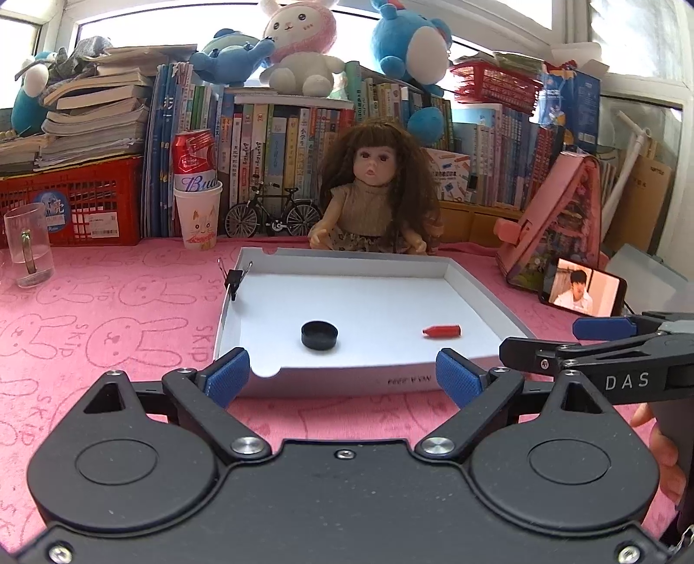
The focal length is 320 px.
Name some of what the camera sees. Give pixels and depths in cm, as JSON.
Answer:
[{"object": "pink bunny-print worktop", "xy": [109, 313], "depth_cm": 28.5}]

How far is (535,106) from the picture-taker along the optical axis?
605 mm

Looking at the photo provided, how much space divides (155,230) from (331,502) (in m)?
0.565

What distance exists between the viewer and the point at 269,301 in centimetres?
35.7

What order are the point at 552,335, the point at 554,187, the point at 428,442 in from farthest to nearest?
1. the point at 554,187
2. the point at 552,335
3. the point at 428,442

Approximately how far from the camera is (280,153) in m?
0.545

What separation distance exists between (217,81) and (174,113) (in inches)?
4.46

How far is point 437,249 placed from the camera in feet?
1.991

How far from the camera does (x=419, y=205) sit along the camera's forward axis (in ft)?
1.604

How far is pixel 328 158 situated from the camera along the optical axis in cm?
48.8

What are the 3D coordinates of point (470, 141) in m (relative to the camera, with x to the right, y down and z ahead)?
(0.259, -0.271, 0.594)

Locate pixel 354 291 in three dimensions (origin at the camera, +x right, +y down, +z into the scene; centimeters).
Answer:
(1.2, 2.3, 40.8)

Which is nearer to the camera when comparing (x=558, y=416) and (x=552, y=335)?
(x=558, y=416)

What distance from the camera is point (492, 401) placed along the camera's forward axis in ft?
0.247

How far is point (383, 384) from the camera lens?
24.0 centimetres

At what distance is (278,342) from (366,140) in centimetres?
31.5

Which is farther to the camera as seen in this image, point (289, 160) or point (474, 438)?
point (289, 160)

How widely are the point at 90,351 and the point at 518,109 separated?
86.7cm
